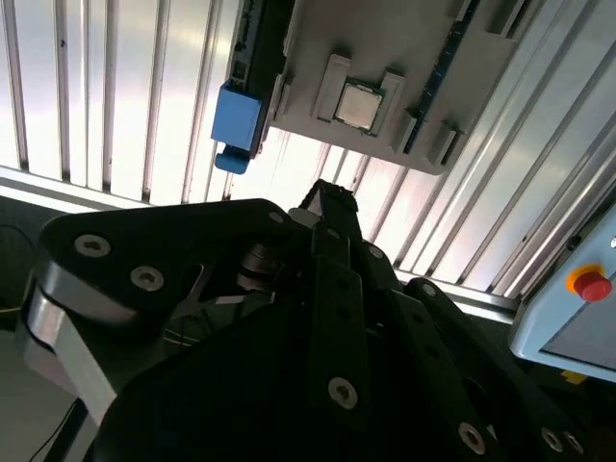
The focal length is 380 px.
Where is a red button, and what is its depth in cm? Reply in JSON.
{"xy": [591, 286], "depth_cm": 36.6}
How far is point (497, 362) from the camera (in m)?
0.097
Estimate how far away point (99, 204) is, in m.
0.398
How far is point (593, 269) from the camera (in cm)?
37.6
